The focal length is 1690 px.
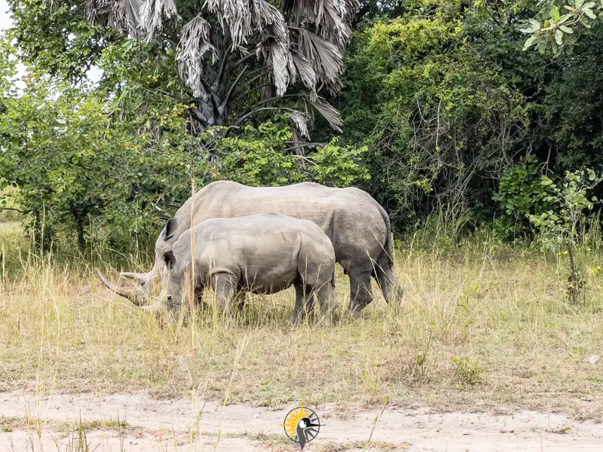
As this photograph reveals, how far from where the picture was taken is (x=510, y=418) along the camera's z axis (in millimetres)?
11867

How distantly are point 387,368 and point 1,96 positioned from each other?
41.0 ft

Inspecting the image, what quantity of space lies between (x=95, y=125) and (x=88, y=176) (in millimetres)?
808

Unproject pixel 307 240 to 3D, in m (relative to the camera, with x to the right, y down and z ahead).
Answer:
(0.07, 0.15, 17.62)

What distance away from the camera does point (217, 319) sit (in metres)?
16.7

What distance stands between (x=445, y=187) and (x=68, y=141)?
1066cm

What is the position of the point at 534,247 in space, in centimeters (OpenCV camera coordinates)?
(401, 37, 2895)

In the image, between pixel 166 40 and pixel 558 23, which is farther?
pixel 166 40

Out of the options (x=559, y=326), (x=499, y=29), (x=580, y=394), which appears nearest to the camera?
(x=580, y=394)

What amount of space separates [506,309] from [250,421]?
24.5ft

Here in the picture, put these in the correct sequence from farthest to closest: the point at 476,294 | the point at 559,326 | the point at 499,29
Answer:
the point at 499,29 > the point at 476,294 > the point at 559,326

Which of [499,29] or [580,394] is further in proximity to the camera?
[499,29]

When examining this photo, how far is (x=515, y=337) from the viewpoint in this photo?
1648 cm

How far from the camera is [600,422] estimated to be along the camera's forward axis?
455 inches

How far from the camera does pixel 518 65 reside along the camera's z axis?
3105cm

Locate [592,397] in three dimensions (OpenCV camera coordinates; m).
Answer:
(2.20, 1.30, 12.74)

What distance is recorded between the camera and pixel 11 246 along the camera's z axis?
28.8m

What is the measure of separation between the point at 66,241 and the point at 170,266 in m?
11.5

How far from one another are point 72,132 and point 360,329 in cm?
950

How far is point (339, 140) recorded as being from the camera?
1368 inches

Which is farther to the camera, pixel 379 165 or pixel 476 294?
pixel 379 165

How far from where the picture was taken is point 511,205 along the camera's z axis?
3123 centimetres

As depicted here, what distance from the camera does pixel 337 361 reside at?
48.9 feet
